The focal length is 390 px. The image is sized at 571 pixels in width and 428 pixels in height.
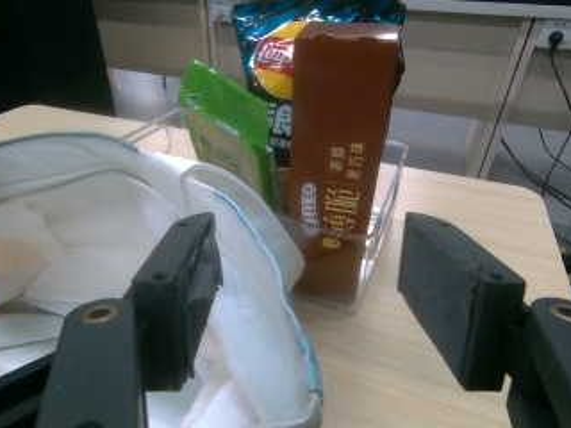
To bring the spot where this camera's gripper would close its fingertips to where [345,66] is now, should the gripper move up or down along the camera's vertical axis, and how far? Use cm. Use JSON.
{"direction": "up", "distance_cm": 8.3}

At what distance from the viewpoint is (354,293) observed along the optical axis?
0.291 metres

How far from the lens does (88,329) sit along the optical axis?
0.061 m

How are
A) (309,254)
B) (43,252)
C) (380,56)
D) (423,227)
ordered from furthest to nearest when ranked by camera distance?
(43,252)
(309,254)
(380,56)
(423,227)

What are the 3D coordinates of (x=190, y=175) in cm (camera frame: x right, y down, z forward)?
(-4.1, -1.6, 16.5)

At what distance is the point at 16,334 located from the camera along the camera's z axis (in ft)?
0.872

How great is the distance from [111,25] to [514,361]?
2.067m

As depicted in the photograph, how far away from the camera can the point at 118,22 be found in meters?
1.717

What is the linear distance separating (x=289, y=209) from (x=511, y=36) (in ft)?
4.544

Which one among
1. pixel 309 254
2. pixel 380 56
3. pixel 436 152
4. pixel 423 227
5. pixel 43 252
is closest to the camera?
pixel 423 227

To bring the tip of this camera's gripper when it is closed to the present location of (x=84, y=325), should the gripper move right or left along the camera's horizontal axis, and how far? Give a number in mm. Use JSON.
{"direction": "left", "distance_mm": 38}

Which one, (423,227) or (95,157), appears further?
(95,157)

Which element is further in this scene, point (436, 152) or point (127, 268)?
point (436, 152)

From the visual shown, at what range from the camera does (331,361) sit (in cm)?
26.5

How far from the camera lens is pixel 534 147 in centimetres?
195.4

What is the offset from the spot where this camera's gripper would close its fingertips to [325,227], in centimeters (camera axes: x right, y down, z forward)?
(2.2, 0.2, 14.9)

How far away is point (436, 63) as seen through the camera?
4.600 feet

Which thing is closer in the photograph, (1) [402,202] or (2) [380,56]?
(2) [380,56]

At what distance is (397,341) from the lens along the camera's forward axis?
27.8cm

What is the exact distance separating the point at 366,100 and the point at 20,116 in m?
0.629

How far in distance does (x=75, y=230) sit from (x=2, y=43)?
54.10 inches

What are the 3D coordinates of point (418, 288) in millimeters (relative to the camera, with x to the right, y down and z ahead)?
(31, 17, 92)

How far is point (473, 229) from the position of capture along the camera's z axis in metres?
0.393

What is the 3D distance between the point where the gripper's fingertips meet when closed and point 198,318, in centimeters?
4.1

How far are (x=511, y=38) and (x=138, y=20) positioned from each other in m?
1.466

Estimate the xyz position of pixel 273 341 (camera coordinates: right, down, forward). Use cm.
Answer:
(-0.5, 4.9, 14.8)

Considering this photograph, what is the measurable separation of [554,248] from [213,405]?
350mm
